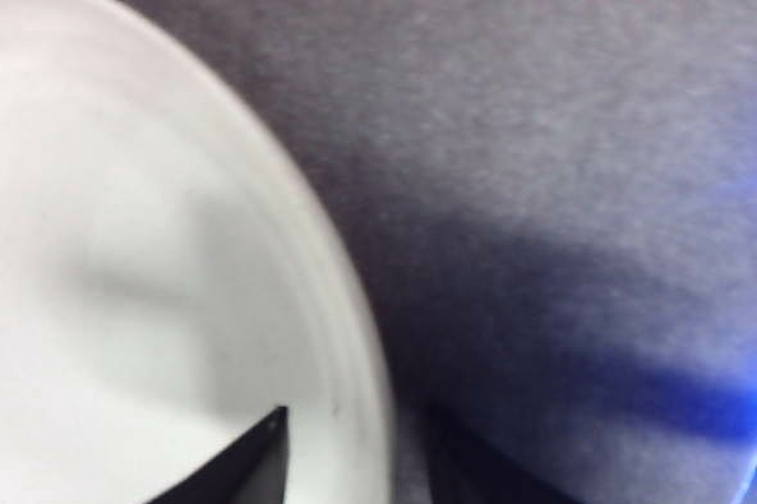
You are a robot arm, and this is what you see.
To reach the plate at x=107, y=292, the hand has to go left.
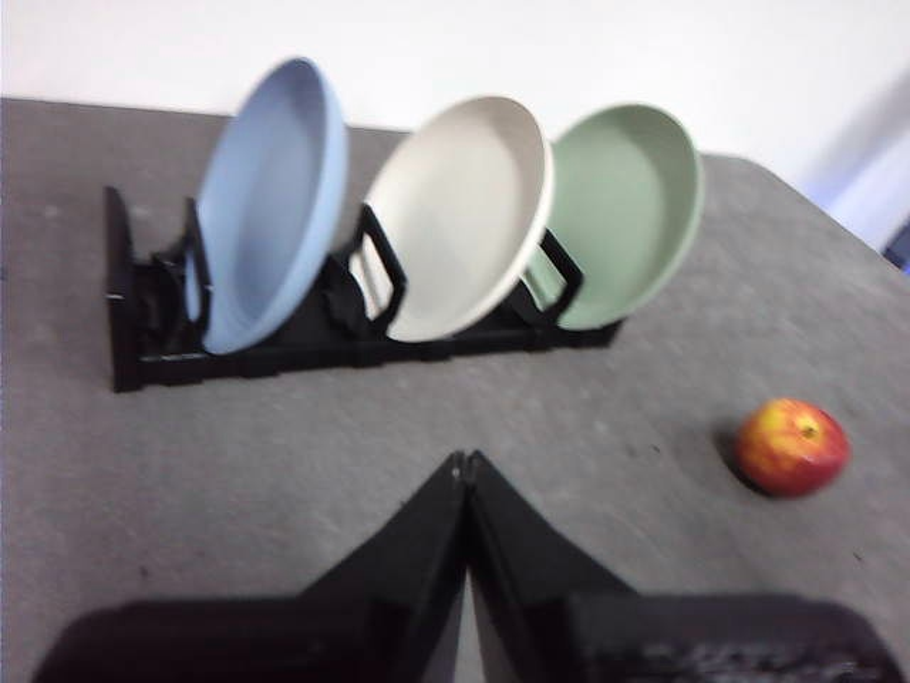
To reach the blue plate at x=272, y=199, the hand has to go left.
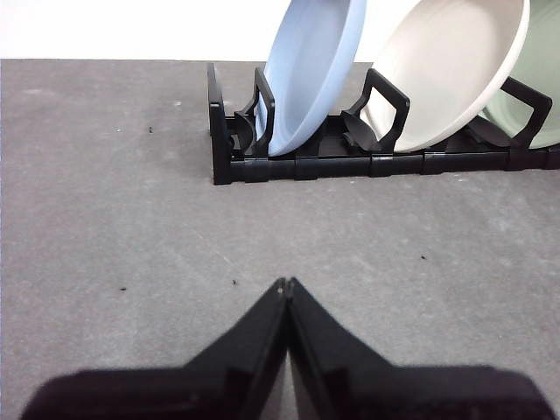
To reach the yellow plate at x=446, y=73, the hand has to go right.
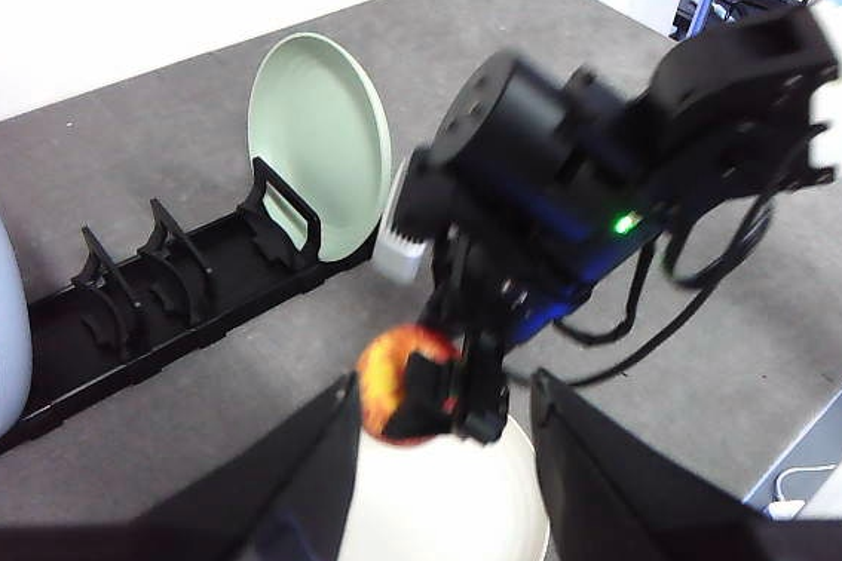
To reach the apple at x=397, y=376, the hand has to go left.
